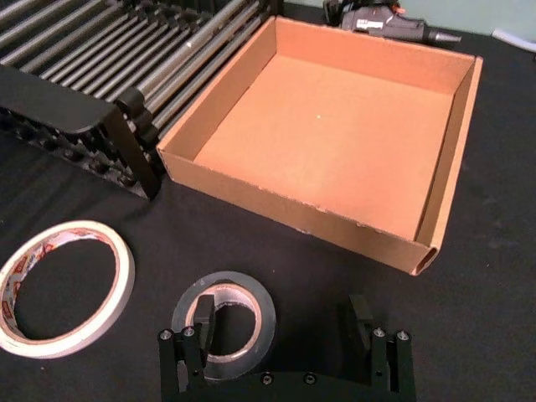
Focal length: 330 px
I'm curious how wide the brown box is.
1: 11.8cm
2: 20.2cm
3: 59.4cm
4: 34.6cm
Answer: 2: 20.2cm
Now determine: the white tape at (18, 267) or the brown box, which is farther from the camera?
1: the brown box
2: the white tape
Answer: 1: the brown box
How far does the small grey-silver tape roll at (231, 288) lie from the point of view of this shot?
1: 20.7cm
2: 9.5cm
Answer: 1: 20.7cm
